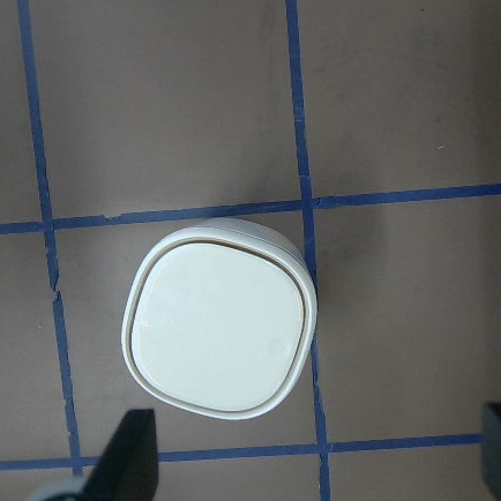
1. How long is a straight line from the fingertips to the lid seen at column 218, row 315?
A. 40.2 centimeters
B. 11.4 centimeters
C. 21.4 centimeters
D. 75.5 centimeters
C
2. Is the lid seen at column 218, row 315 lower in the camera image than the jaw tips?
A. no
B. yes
A
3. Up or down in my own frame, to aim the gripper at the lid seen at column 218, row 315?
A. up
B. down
B
